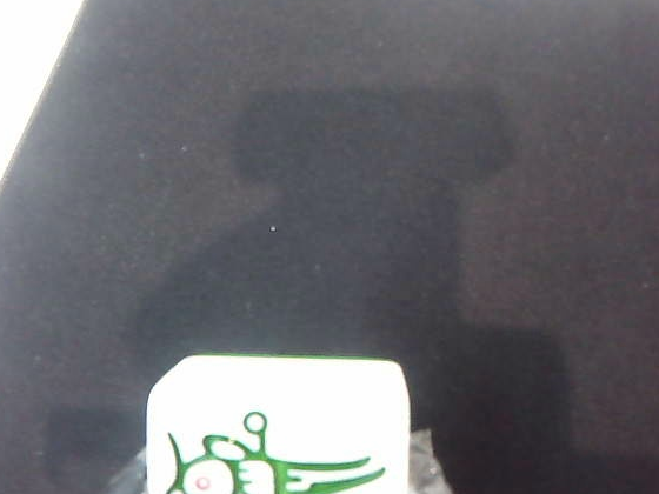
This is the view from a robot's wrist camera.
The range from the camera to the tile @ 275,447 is 0.087 m.
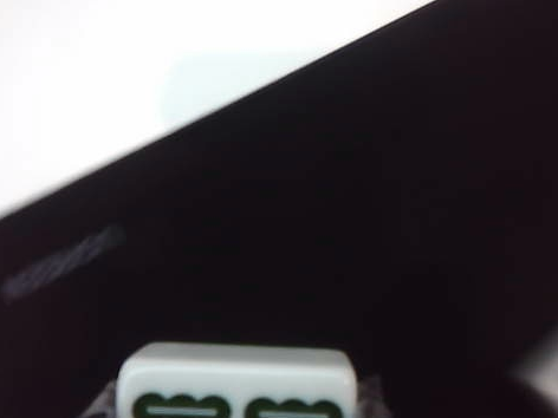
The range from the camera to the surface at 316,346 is 0.165 m.
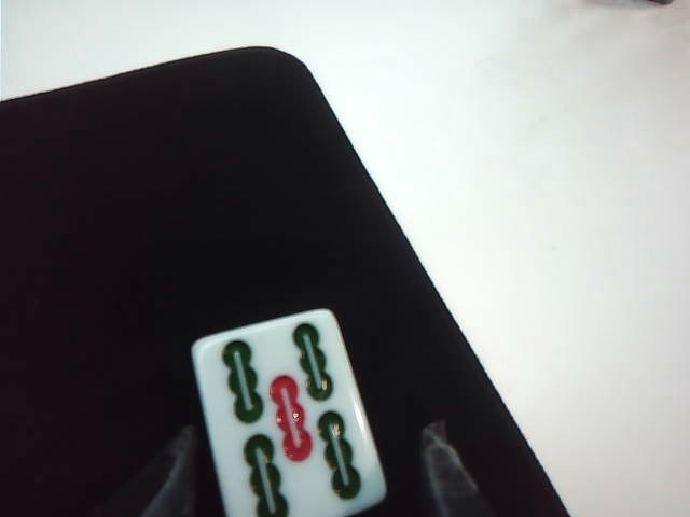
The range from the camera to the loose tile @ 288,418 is 0.105 m.
